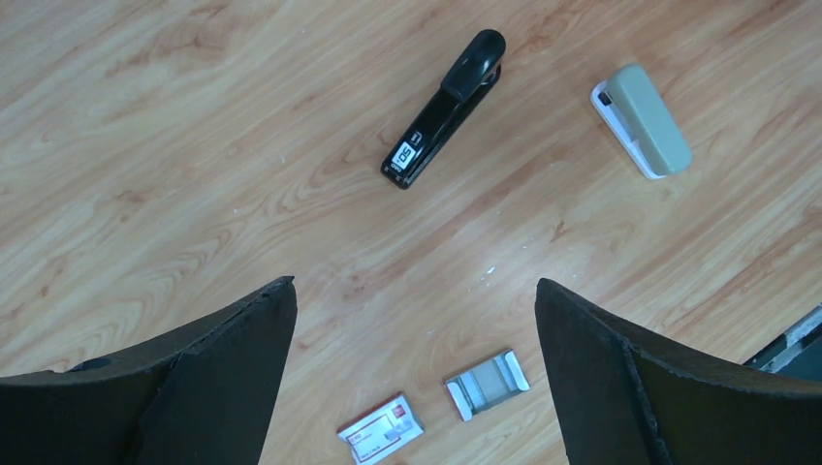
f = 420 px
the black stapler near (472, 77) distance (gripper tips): 246 millimeters
